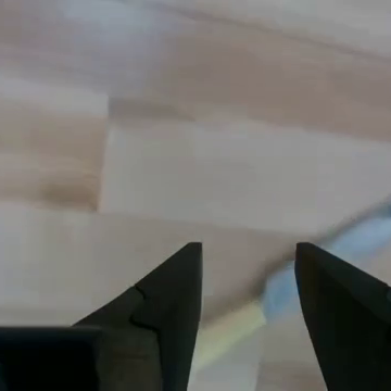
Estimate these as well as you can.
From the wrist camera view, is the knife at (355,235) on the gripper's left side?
No.
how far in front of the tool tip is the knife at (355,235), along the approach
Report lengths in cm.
4.9 cm.
